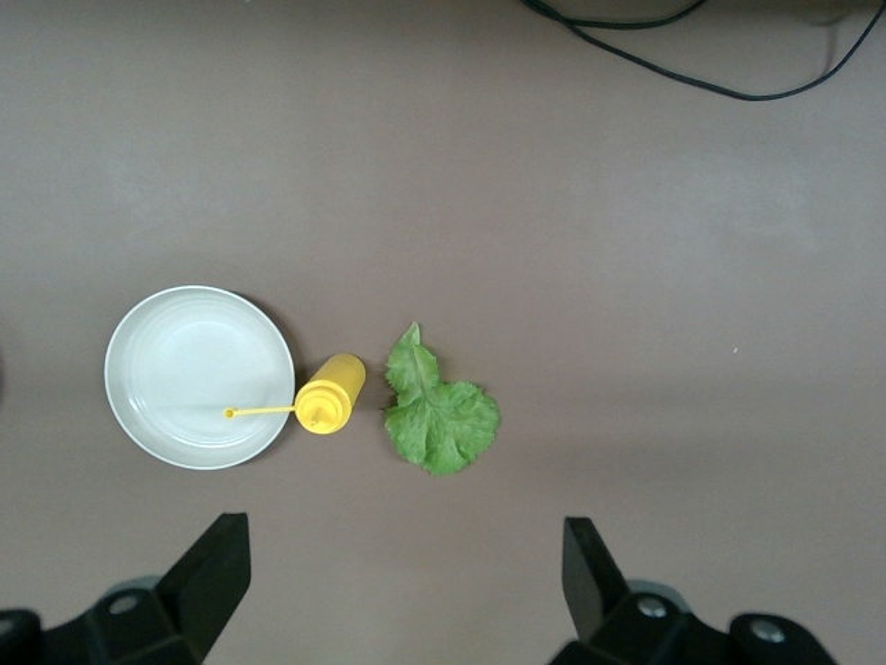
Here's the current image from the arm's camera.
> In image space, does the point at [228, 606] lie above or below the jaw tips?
The point at [228, 606] appears below the jaw tips in the picture.
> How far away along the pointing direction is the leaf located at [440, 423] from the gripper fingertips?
Looks like 0.419 meters.
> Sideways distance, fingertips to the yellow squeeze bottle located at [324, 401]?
I'd say 0.087 meters left.
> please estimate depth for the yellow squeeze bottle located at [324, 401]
The yellow squeeze bottle located at [324, 401] sits about 0.443 meters away.
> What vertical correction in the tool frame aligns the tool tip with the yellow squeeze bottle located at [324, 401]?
The up/down move of the end effector in its own frame that lines it up with the yellow squeeze bottle located at [324, 401] is 0.027 meters down.
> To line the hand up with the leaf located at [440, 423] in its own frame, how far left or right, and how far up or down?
Aligning the claw with the leaf located at [440, 423] in gripper coordinates takes 0.009 meters right and 0.086 meters down.
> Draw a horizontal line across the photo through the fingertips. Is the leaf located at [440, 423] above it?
Yes.
